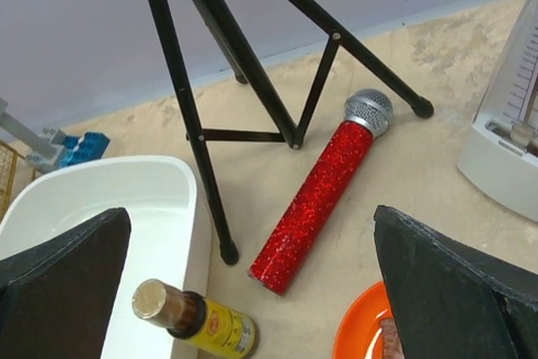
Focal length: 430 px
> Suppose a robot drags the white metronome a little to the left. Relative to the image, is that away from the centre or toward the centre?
toward the centre
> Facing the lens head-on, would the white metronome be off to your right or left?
left
